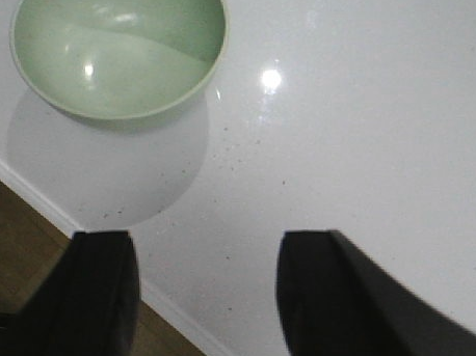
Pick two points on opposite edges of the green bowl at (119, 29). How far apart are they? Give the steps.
Real span: about 12.8 cm
Opposite edges: (10, 31), (226, 31)
Span in pixels = 226 - 10 = 216 px
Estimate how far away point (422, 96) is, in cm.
36.6
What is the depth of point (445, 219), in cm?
32.5
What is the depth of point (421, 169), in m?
0.340
